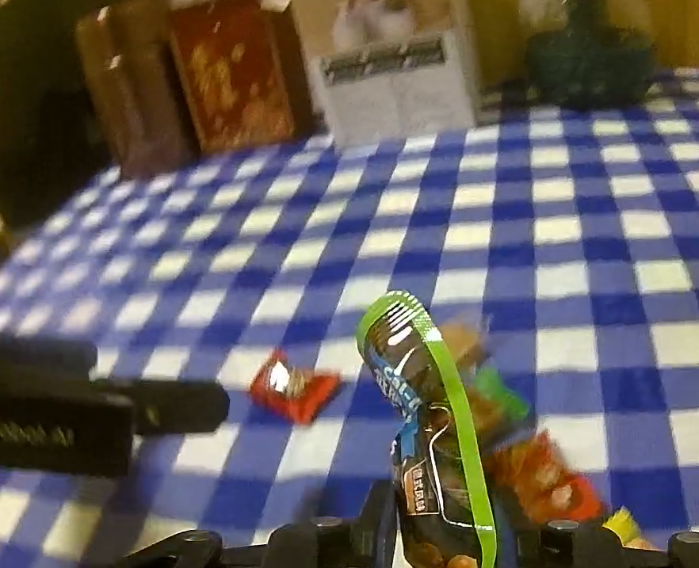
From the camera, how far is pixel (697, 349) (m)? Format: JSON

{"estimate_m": 0.233}

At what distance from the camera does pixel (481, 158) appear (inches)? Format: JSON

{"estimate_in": 17.9}

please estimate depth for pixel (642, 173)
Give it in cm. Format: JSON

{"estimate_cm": 38.2}

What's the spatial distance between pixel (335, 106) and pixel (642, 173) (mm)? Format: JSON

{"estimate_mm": 277}

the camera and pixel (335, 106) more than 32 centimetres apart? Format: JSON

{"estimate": true}

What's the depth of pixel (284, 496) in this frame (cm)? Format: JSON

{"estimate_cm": 23.1}

